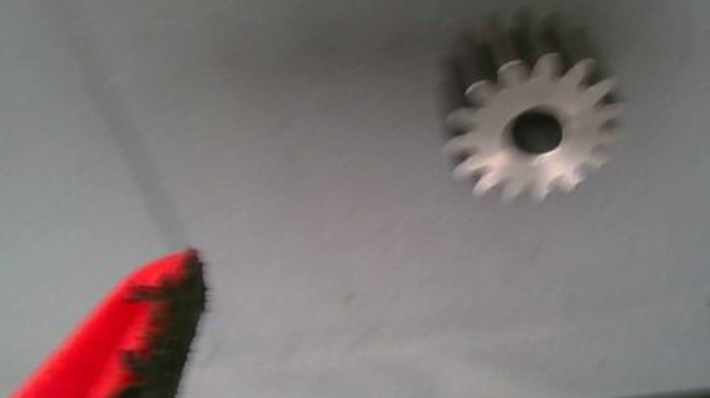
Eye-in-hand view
To grasp the loose gear at [531, 129], what opening width is needed? In cm, please. A rough figure will do. Spell it out. Answer: four centimetres
Estimate depth: the loose gear at [531, 129]. In cm, please. A rough figure will do. Spell it out. Answer: fifteen centimetres
